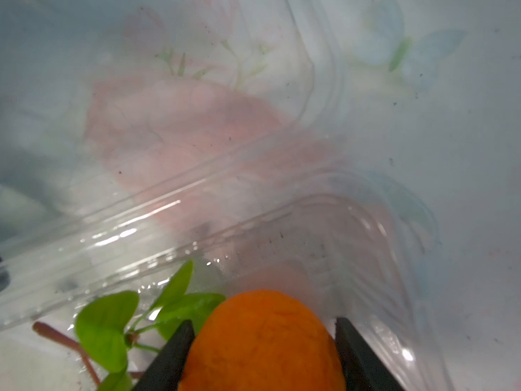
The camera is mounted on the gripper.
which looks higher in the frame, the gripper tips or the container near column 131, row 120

the container near column 131, row 120

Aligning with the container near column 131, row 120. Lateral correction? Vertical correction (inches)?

left by 2.7 inches and up by 2.5 inches

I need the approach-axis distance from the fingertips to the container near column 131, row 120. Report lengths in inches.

2.6 inches

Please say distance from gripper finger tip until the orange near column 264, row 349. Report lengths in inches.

1.0 inches

